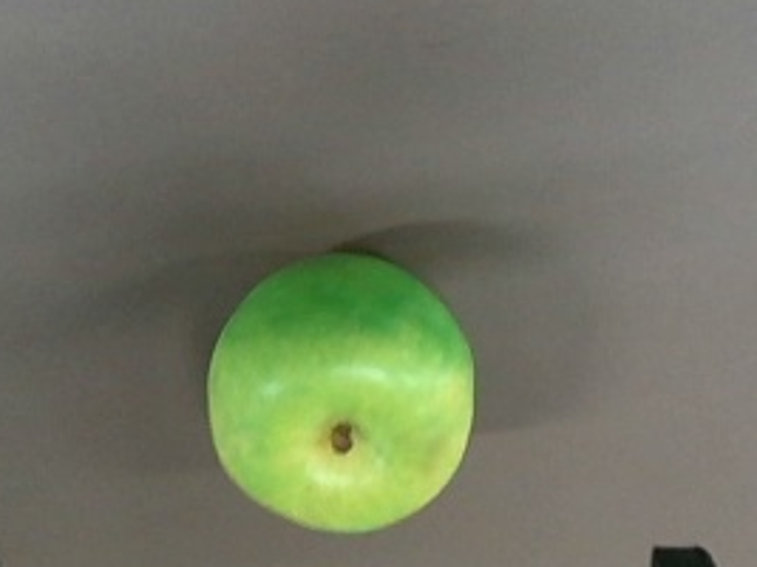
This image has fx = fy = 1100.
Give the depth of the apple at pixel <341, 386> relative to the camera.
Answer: Around 31.8 cm
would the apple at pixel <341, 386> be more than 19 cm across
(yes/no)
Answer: No
